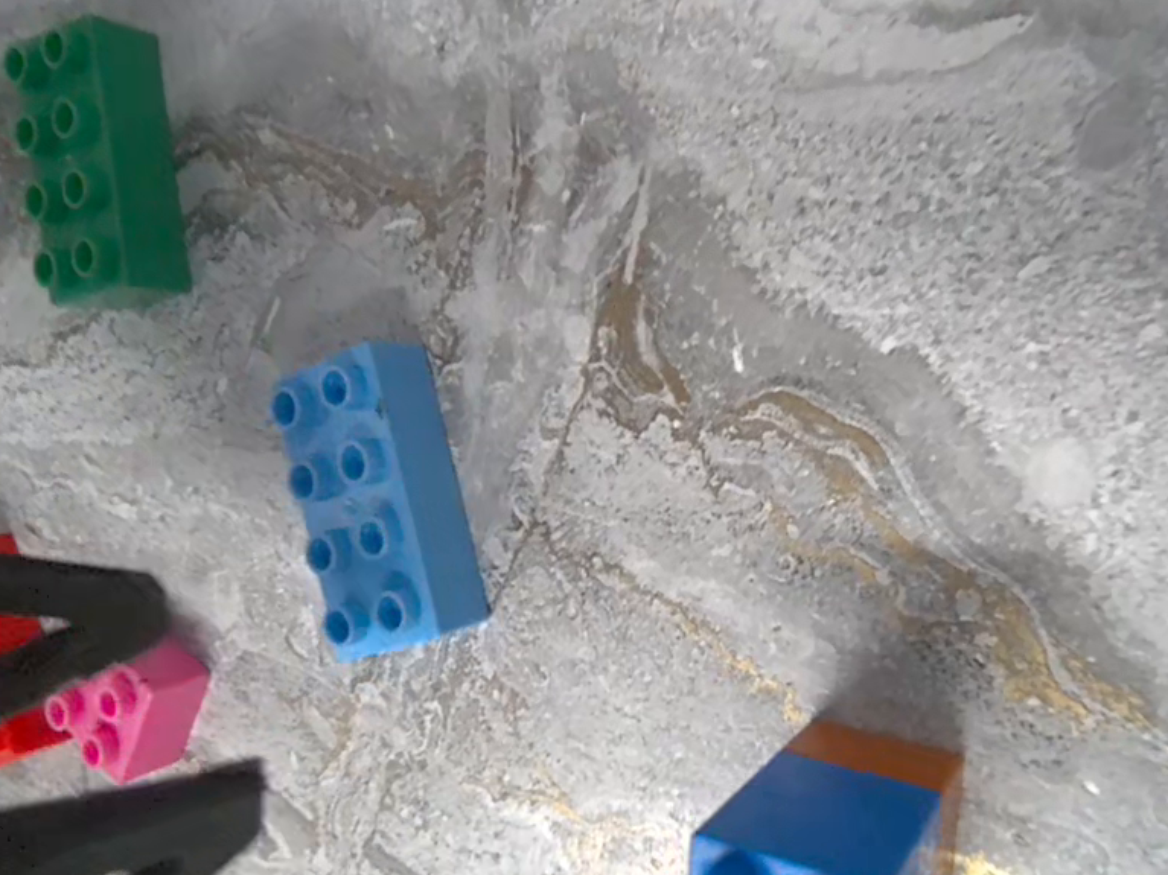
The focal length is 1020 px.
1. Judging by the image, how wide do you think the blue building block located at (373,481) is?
36 millimetres.
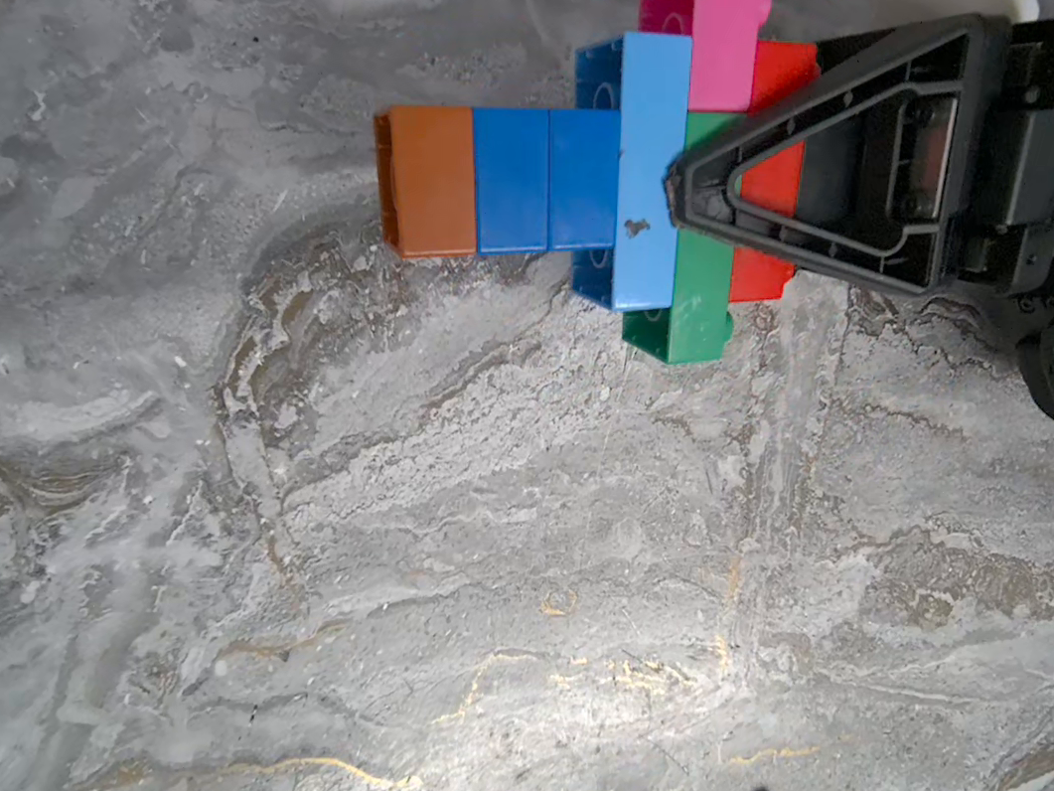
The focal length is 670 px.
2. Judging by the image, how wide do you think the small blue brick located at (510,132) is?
19 millimetres.
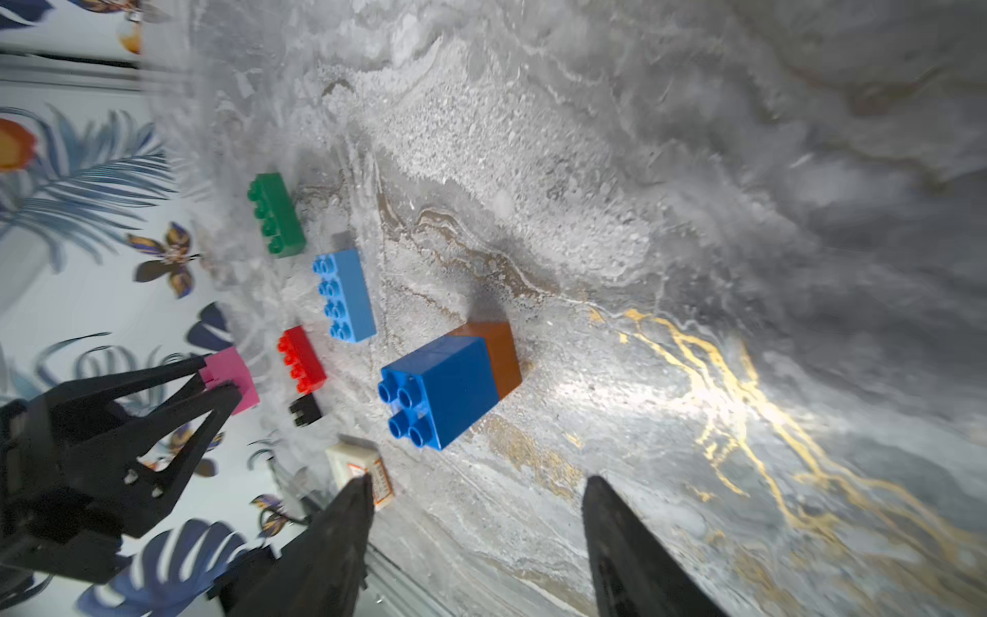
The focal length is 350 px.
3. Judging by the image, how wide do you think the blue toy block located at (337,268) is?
31 millimetres.
